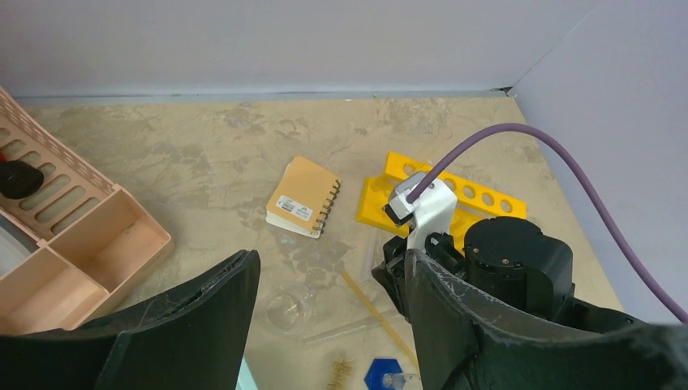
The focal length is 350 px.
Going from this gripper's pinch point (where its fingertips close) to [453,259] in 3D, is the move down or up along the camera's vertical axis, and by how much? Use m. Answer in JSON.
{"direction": "down", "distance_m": 0.031}

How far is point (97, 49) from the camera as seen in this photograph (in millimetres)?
440

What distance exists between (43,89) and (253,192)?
315 millimetres

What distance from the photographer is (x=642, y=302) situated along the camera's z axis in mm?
611

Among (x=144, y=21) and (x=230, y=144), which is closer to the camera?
(x=144, y=21)

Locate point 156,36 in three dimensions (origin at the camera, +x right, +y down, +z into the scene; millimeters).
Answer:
(-248, -208, 446)

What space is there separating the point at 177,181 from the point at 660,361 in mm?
517

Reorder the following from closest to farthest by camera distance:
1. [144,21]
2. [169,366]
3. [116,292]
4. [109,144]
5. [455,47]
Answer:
[169,366] → [116,292] → [144,21] → [109,144] → [455,47]

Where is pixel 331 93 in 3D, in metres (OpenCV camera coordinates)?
(-0.032, -0.189, 0.627)

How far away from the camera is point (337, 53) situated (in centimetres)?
56.1

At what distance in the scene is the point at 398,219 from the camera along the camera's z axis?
1.001 feet

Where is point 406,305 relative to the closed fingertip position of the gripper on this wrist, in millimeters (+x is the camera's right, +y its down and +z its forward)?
(70, 90, 226)

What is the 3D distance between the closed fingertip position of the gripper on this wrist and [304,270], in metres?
0.34

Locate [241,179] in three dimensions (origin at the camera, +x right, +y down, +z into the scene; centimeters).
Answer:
(-15.6, -2.8, 50.5)

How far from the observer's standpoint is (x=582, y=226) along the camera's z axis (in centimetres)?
68.2

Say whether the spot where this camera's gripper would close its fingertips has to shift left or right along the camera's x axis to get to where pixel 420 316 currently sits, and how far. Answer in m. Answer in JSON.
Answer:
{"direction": "right", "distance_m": 0.032}

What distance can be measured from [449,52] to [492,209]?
31.1cm

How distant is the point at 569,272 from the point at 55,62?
608 mm

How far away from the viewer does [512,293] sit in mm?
245

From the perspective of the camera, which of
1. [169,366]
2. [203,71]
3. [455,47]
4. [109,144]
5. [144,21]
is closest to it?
[169,366]

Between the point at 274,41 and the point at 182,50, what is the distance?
0.13m

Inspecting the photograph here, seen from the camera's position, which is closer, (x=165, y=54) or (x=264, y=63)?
(x=165, y=54)

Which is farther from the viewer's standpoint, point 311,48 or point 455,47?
point 455,47

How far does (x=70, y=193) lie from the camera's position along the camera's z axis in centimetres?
42.2

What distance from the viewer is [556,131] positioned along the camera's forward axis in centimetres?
72.6

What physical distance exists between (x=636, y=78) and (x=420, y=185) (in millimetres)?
546

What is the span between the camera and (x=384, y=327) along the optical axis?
0.48m
